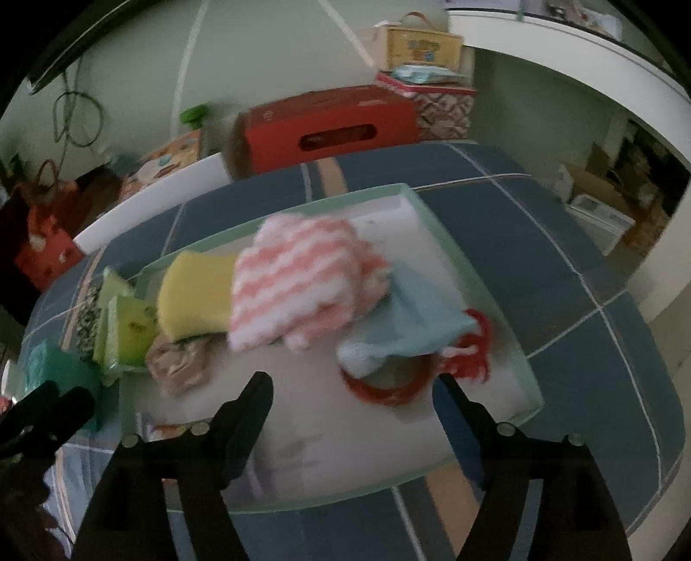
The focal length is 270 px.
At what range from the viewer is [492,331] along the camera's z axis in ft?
0.562

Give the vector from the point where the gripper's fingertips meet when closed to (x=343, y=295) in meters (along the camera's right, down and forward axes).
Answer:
(-0.004, -0.040, -0.007)

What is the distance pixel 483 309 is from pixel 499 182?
0.742ft

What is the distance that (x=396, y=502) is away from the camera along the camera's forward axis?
13.3 cm

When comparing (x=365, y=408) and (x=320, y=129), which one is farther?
(x=320, y=129)

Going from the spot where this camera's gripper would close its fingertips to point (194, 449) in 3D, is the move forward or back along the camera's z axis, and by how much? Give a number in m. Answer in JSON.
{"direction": "back", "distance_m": 0.067}

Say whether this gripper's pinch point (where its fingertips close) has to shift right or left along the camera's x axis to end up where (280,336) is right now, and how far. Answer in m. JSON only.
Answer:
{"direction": "left", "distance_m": 0.039}

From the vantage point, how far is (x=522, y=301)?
0.192m

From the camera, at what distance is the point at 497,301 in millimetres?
196

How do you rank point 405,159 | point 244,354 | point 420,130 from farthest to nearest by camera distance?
point 420,130, point 405,159, point 244,354

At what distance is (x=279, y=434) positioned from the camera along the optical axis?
0.528ft

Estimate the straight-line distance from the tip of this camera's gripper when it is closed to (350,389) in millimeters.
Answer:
39

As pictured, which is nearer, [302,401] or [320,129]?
[302,401]

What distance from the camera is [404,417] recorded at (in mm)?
161

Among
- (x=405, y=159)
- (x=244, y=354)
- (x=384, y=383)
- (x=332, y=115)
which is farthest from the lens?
(x=332, y=115)

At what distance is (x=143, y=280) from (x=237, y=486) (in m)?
0.226

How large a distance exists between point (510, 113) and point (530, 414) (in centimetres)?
105.1

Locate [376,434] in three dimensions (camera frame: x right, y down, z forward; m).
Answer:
(0.017, 0.084, 0.157)

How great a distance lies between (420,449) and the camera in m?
0.148

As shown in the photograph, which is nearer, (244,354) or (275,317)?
(275,317)

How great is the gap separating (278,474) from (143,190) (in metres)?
0.500

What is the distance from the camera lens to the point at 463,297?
0.653ft

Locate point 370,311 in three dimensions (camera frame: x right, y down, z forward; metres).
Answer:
(0.013, 0.004, 0.161)

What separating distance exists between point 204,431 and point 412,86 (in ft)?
2.112

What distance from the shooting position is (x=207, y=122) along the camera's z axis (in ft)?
1.686

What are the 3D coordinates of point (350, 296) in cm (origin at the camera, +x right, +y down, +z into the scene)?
(0.1, -0.4, 12.5)

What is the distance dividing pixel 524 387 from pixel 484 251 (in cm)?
13.4
